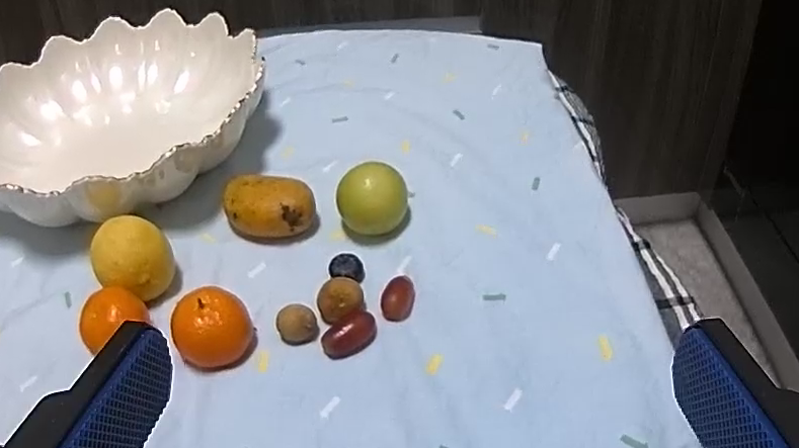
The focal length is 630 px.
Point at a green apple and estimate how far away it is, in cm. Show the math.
Location: (370, 194)
Endpoints: (372, 161), (372, 236)
Size in pixels = 236 − 161 = 75 px
True size ≈ 4.8 cm
Depth = focal length × true size / size in pixels = 630 × 4.8 / 75 = 40.3 cm
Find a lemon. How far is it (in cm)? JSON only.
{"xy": [134, 258], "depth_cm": 34.2}
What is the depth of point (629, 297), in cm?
34.8
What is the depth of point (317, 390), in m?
0.31
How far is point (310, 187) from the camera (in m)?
0.46
